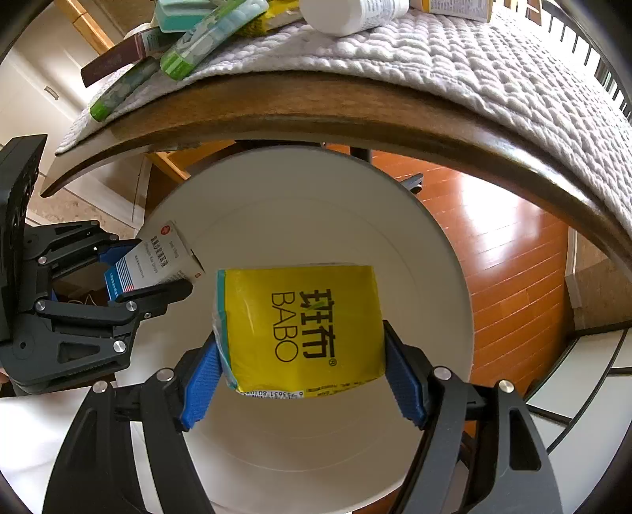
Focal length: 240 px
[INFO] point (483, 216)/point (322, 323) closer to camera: point (322, 323)
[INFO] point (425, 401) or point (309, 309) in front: point (425, 401)
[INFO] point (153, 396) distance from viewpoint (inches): 2
